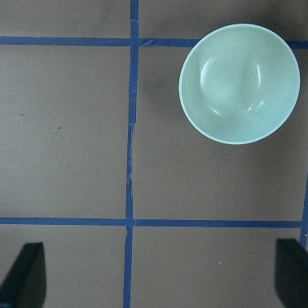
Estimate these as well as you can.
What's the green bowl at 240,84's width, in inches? 5 inches
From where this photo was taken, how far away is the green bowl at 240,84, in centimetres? 47 centimetres
